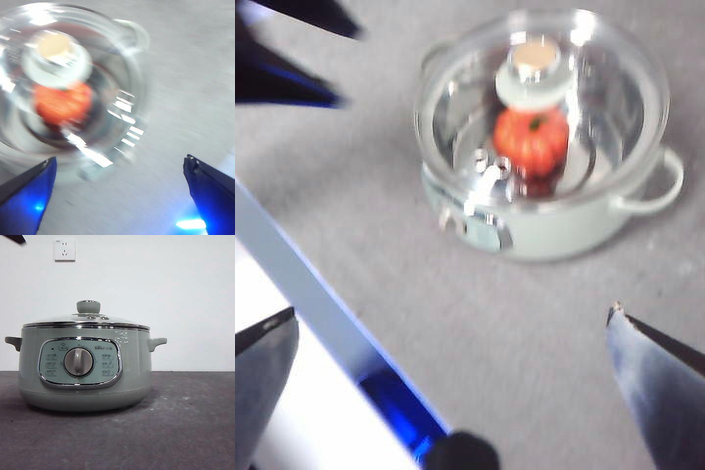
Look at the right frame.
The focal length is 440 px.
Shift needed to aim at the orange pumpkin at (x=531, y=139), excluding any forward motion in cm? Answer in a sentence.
Shift it 7.8 centimeters right and 0.0 centimeters up.
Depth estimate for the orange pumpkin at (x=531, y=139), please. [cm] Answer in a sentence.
The orange pumpkin at (x=531, y=139) sits about 44.2 centimeters away.
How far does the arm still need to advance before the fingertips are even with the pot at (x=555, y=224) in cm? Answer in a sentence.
That'd be 26.1 centimeters.
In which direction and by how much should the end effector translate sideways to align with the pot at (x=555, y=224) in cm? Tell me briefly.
From here, 9.3 centimeters right.
